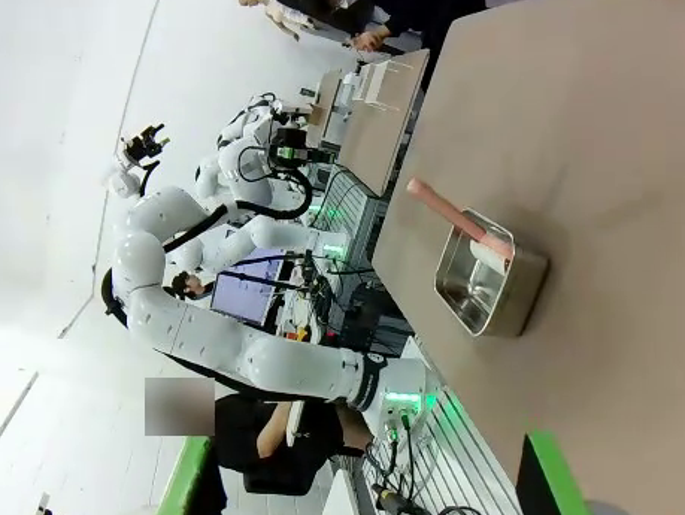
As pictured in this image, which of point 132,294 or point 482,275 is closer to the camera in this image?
point 482,275

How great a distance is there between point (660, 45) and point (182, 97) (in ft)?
13.051

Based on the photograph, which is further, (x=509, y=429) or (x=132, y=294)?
(x=132, y=294)

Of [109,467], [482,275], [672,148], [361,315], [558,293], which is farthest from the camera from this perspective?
[109,467]

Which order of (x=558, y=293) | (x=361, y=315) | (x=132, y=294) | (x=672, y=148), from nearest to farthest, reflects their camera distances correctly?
1. (x=672, y=148)
2. (x=558, y=293)
3. (x=132, y=294)
4. (x=361, y=315)

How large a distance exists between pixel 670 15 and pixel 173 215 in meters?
0.977

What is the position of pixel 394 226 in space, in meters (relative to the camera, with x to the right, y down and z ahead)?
(0.113, -0.069, 1.169)

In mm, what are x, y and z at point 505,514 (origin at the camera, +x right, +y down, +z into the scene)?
(254, 404, 758)

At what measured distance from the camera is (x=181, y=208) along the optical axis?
112.8 cm

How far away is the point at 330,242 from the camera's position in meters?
2.225

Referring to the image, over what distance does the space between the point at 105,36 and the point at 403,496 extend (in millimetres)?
4004

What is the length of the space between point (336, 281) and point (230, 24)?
103.54 inches

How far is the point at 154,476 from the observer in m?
3.013

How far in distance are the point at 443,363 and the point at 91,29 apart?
4105mm

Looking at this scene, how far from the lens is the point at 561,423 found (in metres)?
0.494

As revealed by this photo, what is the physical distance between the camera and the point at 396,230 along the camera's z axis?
1147 millimetres

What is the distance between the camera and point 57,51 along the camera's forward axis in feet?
12.094

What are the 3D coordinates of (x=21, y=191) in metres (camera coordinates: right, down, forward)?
(-2.670, -0.590, 3.940)

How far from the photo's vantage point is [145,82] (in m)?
3.891

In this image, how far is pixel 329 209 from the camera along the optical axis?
9.031 feet

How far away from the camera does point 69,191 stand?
402.7cm

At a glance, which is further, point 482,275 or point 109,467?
point 109,467

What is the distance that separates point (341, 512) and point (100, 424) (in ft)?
8.344
